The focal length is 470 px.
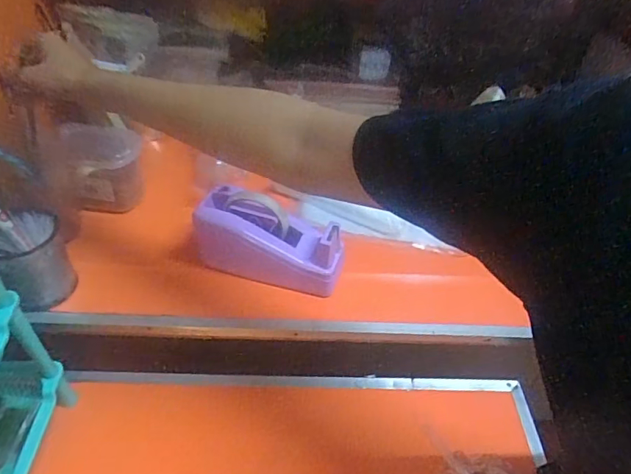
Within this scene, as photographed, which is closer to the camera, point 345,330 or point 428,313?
point 345,330

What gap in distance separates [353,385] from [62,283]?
1.298 ft

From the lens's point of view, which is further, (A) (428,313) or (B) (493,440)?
(A) (428,313)

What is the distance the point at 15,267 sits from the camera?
54.1 cm

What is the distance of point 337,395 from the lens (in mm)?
625

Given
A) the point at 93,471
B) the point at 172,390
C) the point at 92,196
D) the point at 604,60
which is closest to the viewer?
the point at 93,471

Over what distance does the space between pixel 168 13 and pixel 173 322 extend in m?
0.553

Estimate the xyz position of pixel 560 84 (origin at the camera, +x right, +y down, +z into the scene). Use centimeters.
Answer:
(43.2, -27.0, 82.9)

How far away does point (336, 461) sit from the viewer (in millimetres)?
574

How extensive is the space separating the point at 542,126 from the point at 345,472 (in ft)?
2.287

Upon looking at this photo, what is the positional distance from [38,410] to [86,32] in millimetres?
578

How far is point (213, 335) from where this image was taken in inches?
23.31

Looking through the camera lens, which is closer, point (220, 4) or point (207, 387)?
point (207, 387)

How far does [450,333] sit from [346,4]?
1.789 feet

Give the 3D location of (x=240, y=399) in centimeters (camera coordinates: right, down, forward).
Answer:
(-9.9, 21.3, 61.5)

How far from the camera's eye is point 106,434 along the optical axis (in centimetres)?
56.9

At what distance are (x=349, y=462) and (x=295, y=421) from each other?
0.083 m

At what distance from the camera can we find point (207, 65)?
3.203ft

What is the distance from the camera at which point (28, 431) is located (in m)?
0.530

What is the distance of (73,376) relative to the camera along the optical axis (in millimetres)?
621

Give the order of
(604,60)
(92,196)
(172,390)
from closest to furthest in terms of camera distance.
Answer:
(172,390), (92,196), (604,60)

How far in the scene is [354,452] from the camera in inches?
22.91

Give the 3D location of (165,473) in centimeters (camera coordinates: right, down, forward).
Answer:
(-17.5, 27.6, 54.8)
